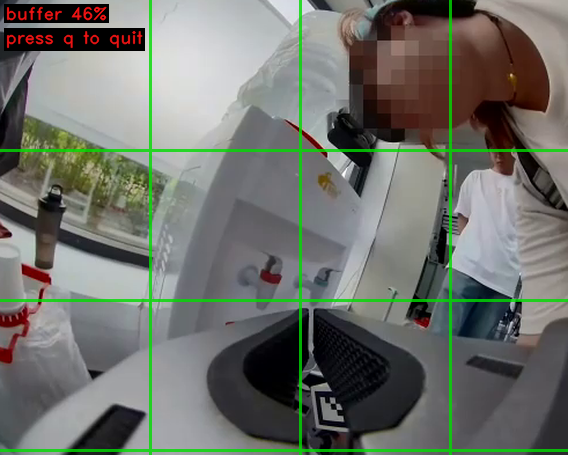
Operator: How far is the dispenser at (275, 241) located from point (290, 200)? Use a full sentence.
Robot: A string stretched from the dispenser at (275, 241) to point (290, 200) would measure 0.052m.
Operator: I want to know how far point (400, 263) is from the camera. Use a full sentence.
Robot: The photo places point (400, 263) at a depth of 1.056m.
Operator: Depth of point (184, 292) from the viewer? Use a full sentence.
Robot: Point (184, 292) appears at a camera distance of 0.152m.
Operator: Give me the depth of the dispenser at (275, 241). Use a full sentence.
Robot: From the lens, the dispenser at (275, 241) is about 0.212m away.
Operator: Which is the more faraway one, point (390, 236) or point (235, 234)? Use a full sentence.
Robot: Of point (390, 236) and point (235, 234), the one sitting further away is point (390, 236).
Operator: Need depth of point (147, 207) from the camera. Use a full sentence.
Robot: Measured from the camera, point (147, 207) is 0.734m away.
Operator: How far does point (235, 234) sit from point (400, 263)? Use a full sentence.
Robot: Point (235, 234) lies at a distance from point (400, 263) of about 1.261m.
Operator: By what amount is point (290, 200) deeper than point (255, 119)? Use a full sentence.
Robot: Along the viewing axis, point (290, 200) lies beyond point (255, 119) by 0.049m.
